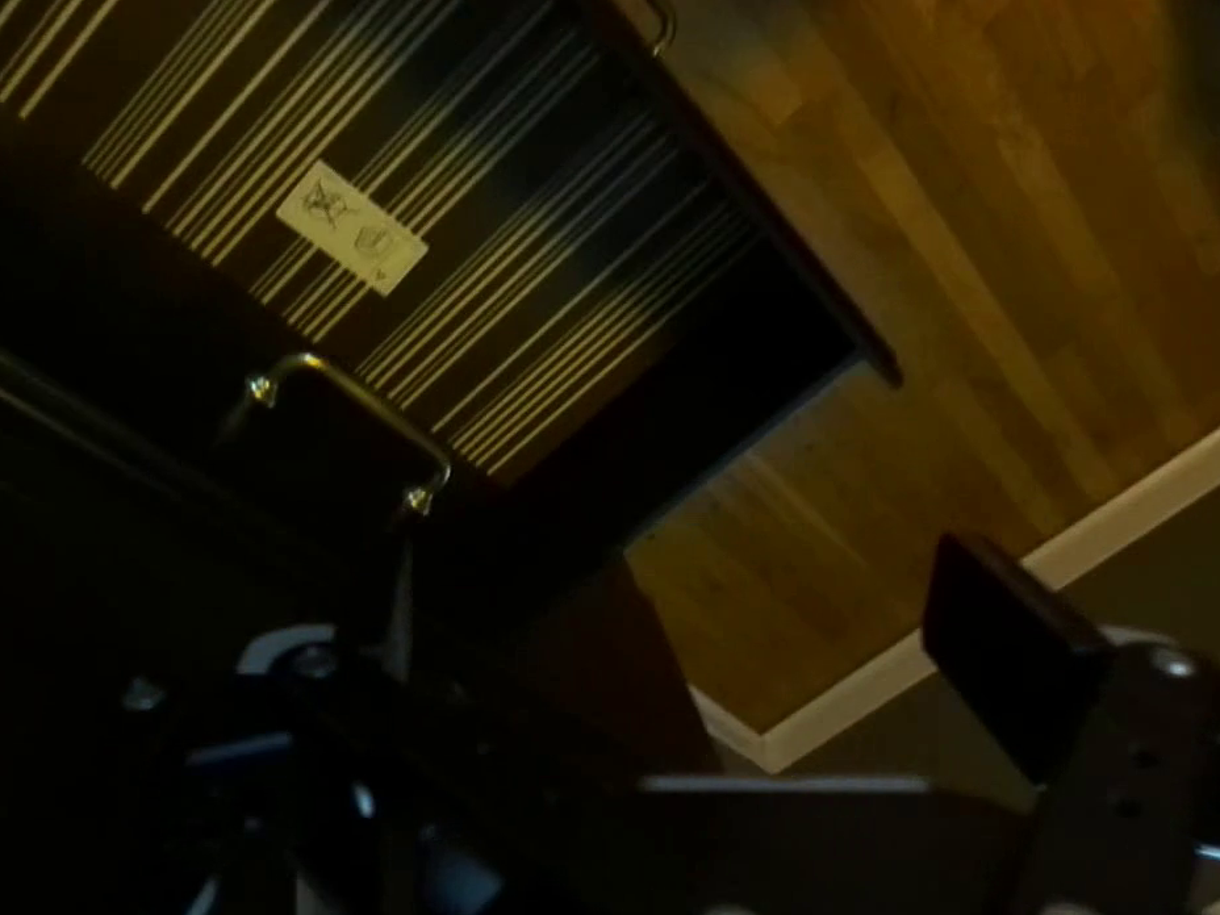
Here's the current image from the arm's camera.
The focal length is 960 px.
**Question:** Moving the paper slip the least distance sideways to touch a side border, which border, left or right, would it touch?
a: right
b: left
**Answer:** b: left

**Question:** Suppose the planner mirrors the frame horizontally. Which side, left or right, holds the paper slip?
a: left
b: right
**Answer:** b: right

